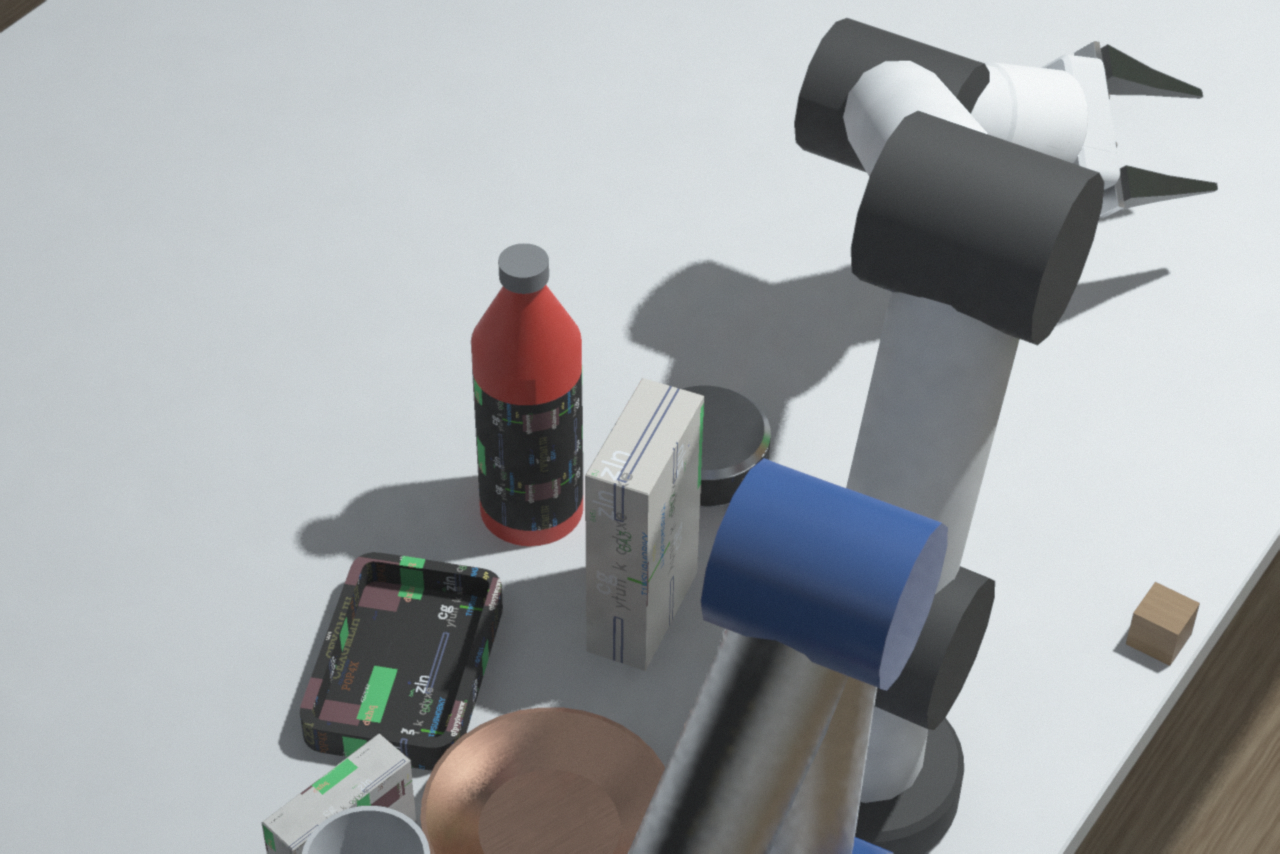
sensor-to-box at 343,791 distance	1.38 meters
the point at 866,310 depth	1.76 meters
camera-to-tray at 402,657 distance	1.53 meters
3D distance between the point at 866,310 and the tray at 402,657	0.44 meters
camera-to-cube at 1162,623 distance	1.52 meters
